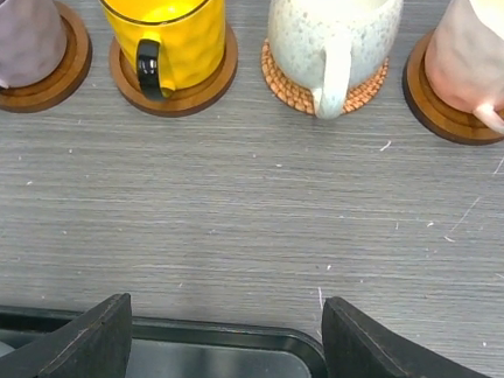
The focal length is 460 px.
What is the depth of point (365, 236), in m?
0.353
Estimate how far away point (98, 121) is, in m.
0.385
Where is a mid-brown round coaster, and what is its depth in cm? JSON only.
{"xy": [36, 97], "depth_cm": 38.0}
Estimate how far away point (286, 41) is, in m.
0.322
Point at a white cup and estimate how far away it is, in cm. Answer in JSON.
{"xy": [335, 15], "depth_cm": 29.0}
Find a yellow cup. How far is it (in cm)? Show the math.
Location: (163, 9)
Edge pixels: (114, 33), (224, 33)
Size in the image = 224 - 114 = 110 px
True size: about 8.1 cm
Depth = focal length * true size / size in the image = 460 * 8.1 / 110 = 33.9 cm
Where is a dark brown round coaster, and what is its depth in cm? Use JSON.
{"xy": [452, 124], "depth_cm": 35.9}
